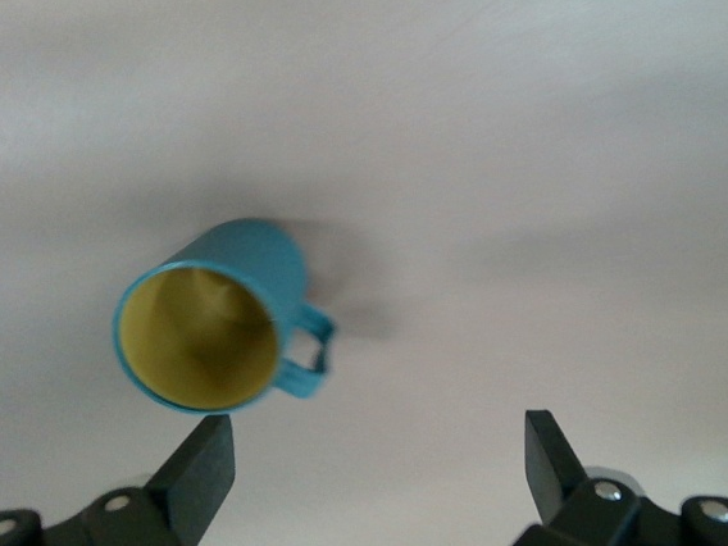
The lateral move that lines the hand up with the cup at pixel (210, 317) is 0.111 metres left.
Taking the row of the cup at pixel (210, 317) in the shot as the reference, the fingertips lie below it.
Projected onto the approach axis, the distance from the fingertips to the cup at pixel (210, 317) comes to 0.137 metres.
